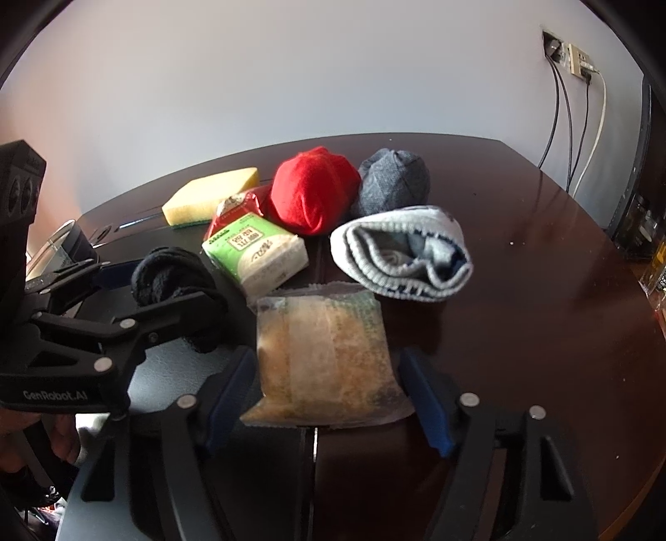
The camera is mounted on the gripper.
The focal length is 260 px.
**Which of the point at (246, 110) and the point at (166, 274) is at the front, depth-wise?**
the point at (166, 274)

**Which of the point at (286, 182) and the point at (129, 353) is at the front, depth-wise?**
the point at (129, 353)

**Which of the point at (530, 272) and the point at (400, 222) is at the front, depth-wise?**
the point at (400, 222)

